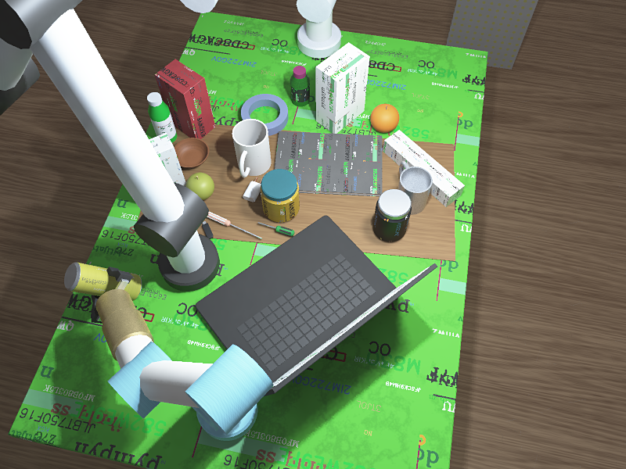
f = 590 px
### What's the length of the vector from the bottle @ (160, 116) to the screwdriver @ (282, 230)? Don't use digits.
Thirty-eight centimetres

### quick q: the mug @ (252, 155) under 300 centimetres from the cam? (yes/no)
Yes

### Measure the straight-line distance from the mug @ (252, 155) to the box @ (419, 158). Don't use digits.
Thirty-seven centimetres

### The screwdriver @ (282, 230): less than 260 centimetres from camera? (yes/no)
Yes

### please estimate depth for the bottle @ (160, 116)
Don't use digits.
One hundred thirty centimetres

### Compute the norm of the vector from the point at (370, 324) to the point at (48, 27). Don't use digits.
Seventy-six centimetres

